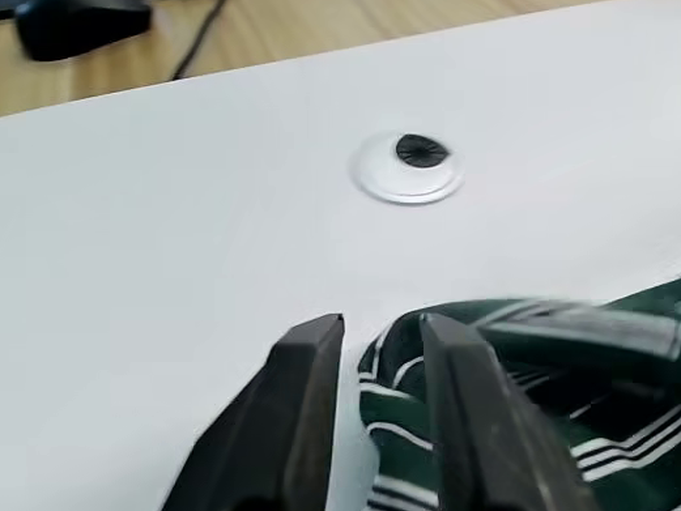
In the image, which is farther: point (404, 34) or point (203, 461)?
point (404, 34)

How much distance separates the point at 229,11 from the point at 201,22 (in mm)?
27

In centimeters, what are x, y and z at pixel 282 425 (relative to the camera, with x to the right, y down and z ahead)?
(-0.9, 2.6, 6.0)

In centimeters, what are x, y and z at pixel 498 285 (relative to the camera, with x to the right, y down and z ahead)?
(6.8, 1.3, 16.4)

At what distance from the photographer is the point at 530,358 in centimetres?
12.1

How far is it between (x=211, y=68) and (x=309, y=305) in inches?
8.72

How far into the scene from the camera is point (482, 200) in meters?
0.195

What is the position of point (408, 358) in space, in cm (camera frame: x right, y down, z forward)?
(2.3, 3.4, 12.7)

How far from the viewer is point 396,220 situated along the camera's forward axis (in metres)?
0.191

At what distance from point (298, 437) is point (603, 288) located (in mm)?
155

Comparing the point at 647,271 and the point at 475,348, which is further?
the point at 647,271

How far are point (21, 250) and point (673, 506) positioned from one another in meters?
0.271

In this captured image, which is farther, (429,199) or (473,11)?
(473,11)

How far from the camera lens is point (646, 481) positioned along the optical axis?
0.353 ft

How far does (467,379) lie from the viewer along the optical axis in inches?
2.59

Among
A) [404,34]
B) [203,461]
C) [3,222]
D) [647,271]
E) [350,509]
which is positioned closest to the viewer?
[203,461]

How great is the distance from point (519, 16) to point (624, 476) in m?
0.327

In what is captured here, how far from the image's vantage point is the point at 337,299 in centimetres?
16.6

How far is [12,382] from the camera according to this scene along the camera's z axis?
0.155 meters

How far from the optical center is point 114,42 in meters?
0.336

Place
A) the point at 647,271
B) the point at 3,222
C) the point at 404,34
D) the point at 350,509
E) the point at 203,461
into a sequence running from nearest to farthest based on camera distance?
the point at 203,461 → the point at 350,509 → the point at 647,271 → the point at 3,222 → the point at 404,34

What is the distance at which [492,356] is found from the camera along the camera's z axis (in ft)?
0.234
